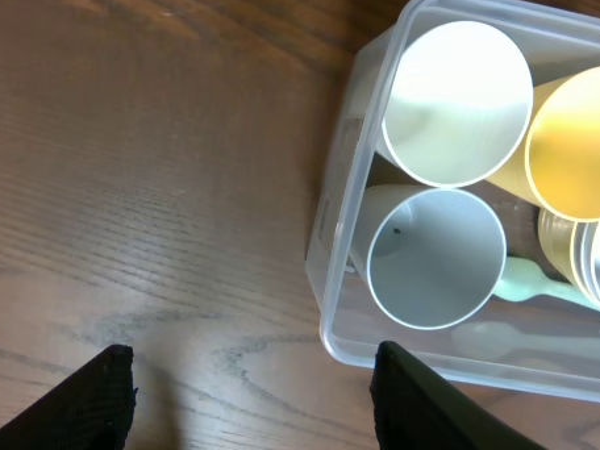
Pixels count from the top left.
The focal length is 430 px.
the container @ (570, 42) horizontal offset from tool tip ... 15.9 cm to the right
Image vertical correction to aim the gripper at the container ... up
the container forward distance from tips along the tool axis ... 15.0 cm
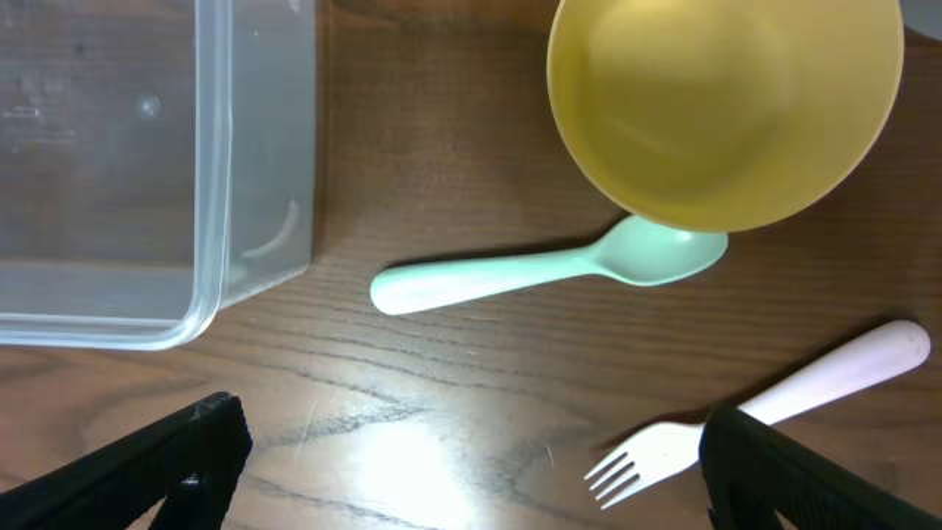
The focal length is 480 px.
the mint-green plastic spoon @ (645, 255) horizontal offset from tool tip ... 7.8 cm to the right
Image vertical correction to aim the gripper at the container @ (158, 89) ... up
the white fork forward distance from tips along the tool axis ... 10.1 cm
